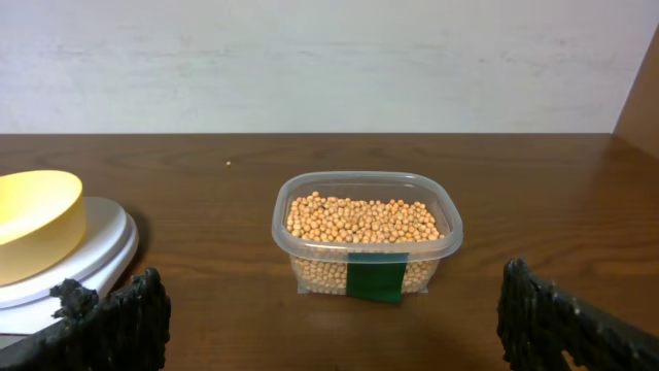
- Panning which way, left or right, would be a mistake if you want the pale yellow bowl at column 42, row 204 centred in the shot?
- Right
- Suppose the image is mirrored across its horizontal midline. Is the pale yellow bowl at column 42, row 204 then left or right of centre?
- Left
